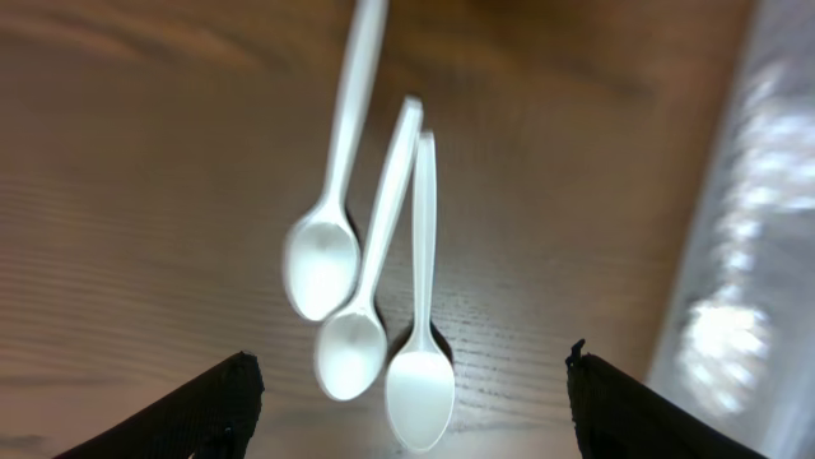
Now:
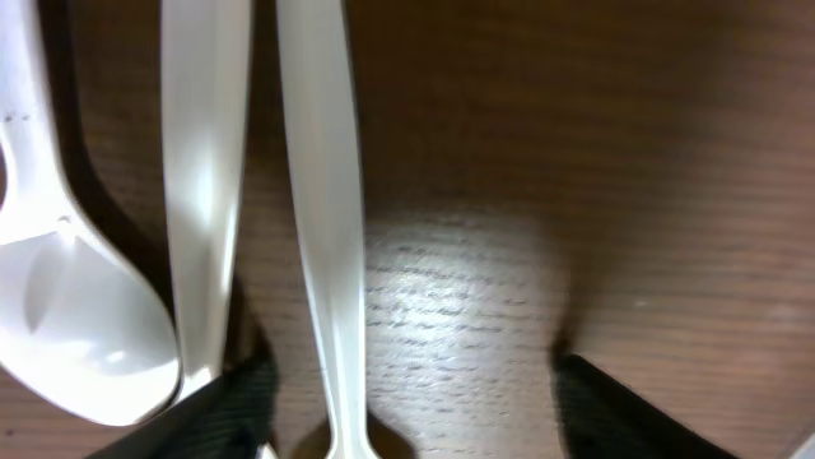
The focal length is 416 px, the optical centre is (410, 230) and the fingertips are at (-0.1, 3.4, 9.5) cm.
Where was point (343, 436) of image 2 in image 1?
[419, 328]
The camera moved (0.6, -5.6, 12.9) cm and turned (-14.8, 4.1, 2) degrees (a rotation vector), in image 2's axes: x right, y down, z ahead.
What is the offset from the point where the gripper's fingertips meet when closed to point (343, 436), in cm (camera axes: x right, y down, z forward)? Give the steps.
Match in image 1: (419, 328)
Lens distortion: small
Without the rotation = (419, 328) rotated by (14.8, -4.1, -2) degrees = (391, 219)
Shift in y = 219 − 436 = -217 px
Pixels from centre = 219 − 230 = -11 px
Depth = (focal length × move down − pixels from centre × move ahead) / shift = (416 × (-5.6) − (-11) × 12.9) / (-217) = (-2329.6 − (-141.9)) / (-217) = -2187.7 / (-217) = 10.1 cm
Right of the camera = (x − centre x) × depth / focal length = (343 − 410) × 10.1 / 416 = -1.6 cm
Down from the camera = (y − centre y) × depth / focal length = (436 − 230) × 10.1 / 416 = 5.0 cm
Offset = (right, down, depth) − fingertips = (-1.6, 5.0, 10.1) − (-0.1, 3.4, 9.5) = (-1.5, 1.6, 0.6) cm
Between the fingers? maybe
